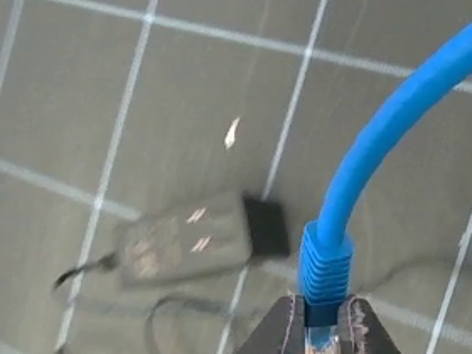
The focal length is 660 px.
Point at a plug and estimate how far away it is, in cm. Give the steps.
Location: (204, 238)
Edge pixels: (115, 262), (284, 216)
Apparent span = √((284 − 115)² + (262 − 216)²) = 175 px
Physical span ≈ 8.4 cm
Distance = focal length × physical span / apparent span = 660 × 8.4 / 175 = 31.7 cm
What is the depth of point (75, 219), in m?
0.39
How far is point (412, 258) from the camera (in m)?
0.30
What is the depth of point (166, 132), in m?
0.36
